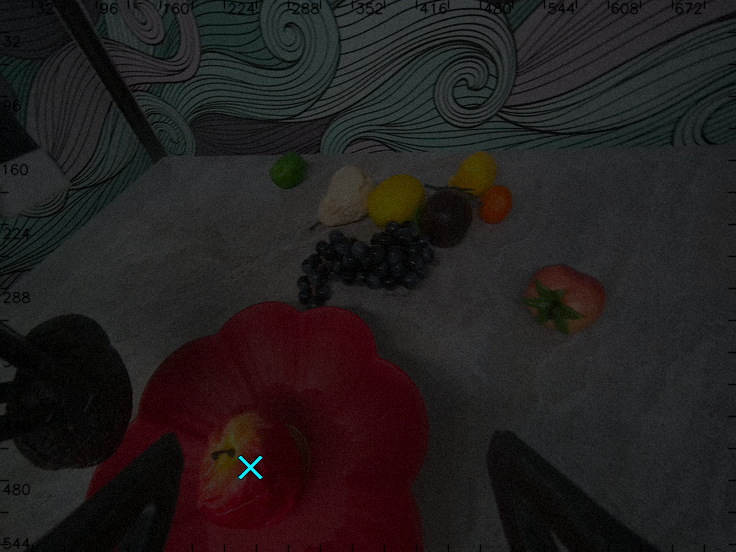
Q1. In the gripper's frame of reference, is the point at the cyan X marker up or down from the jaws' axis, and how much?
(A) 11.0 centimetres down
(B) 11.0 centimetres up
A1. A

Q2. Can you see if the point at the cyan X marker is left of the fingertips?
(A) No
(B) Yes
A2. B

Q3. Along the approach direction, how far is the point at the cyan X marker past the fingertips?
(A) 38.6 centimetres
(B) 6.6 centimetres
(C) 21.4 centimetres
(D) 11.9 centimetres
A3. B

